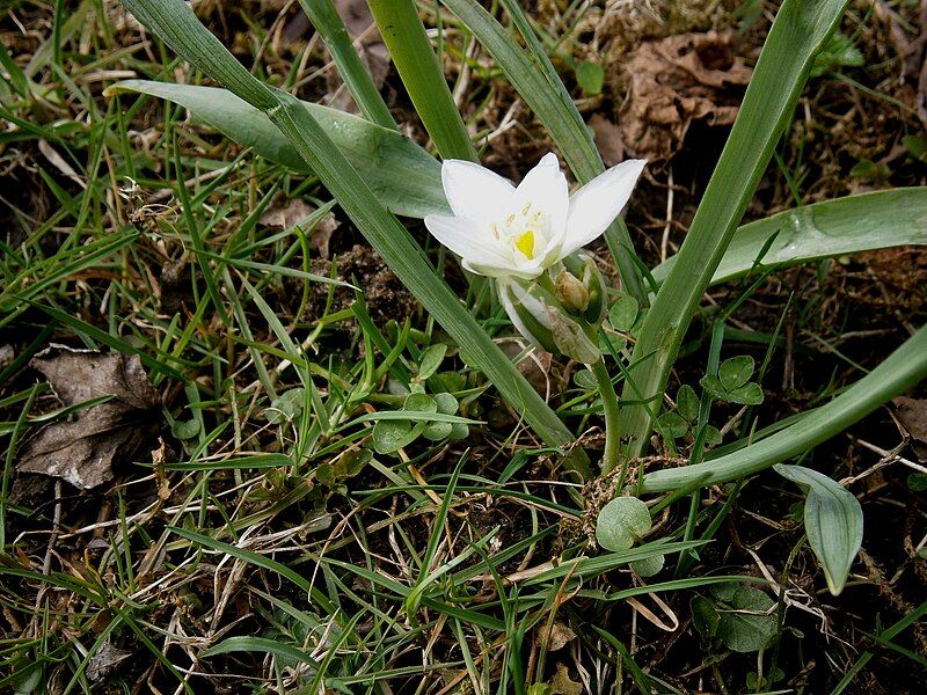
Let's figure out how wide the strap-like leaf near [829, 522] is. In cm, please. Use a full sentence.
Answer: The true width of the strap-like leaf near [829, 522] is 0.8 cm.
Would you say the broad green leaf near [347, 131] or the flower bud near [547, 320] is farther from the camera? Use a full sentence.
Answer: Seen from the camera, of the broad green leaf near [347, 131] and the flower bud near [547, 320] the further one is the broad green leaf.
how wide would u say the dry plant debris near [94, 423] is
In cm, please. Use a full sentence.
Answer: To grasp the dry plant debris near [94, 423], the gripper must open about 2.5 cm.
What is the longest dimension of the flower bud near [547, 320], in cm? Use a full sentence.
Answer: At its longest, the flower bud near [547, 320] measures roughly 1.8 cm.
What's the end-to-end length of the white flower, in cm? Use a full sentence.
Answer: From one end to the other, the white flower is roughly 2.9 cm.
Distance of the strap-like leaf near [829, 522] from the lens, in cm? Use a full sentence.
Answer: The distance from the camera to the strap-like leaf near [829, 522] is 17.3 cm.
